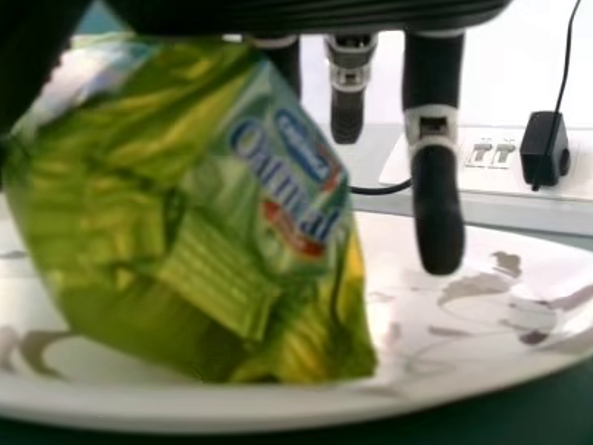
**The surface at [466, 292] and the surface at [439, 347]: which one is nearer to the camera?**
The surface at [439, 347].

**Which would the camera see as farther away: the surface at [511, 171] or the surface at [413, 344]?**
The surface at [511, 171].

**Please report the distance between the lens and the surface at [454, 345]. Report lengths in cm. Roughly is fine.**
11 cm.

